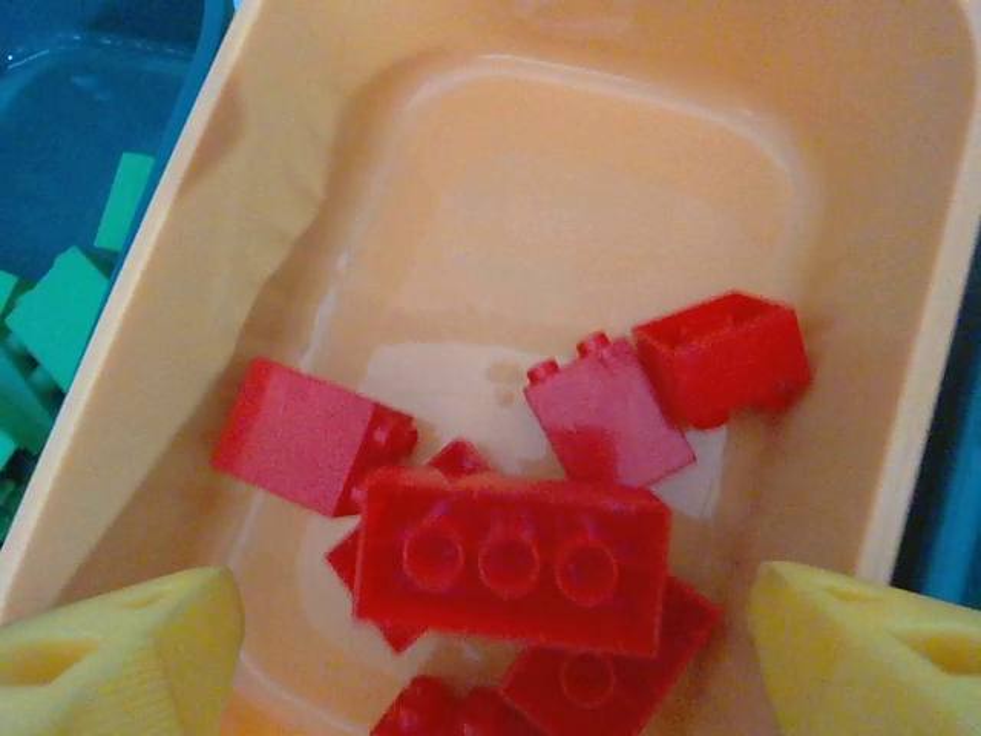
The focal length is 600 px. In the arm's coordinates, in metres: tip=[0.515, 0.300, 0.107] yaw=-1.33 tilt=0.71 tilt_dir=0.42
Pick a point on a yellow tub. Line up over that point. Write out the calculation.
Yellow tub: pixel (417, 192)
Going straight down, the gripper lands at: (534, 560)
Offset right in the picture ~ -0.034 m
Offset up in the picture ~ 0.114 m
Picture right, in the arm's axes = (cos(yaw), sin(yaw)) = (cos(-1.33), sin(-1.33)) = (0.238, -0.971)
Picture up, in the arm's axes = (-sin(yaw), cos(yaw)) = (0.971, 0.238)
Move = offset right * picture right + offset up * picture up = -0.034 * (0.238, -0.971) + 0.114 * (0.971, 0.238) = (0.103, 0.060) m
New position = tip + move = (0.515, 0.300) + (0.103, 0.060) = (0.618, 0.360) m
Distance to move = sqrt(0.103**2 + 0.060**2) = 0.119 m
Already lined up (within 0.02 m)? 0.119 >= 0.02, so no
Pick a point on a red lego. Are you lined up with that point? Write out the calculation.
Red lego: pixel (727, 353)
Going straight down, the gripper lands at: (534, 560)
Offset right in the picture ~ 0.050 m
Offset up in the picture ~ 0.048 m
Picture right, in the arm's axes = (cos(yaw), sin(yaw)) = (cos(-1.33), sin(-1.33)) = (0.238, -0.971)
Picture up, in the arm's axes = (-sin(yaw), cos(yaw)) = (0.971, 0.238)
Move = offset right * picture right + offset up * picture up = 0.050 * (0.238, -0.971) + 0.048 * (0.971, 0.238) = (0.059, -0.037) m
New position = tip + move = (0.515, 0.300) + (0.059, -0.037) = (0.574, 0.263) m
Distance to move = sqrt(0.059**2 + (-0.037)**2) = 0.070 m
Lined up (within 0.02 m)? 0.070 >= 0.02, so no
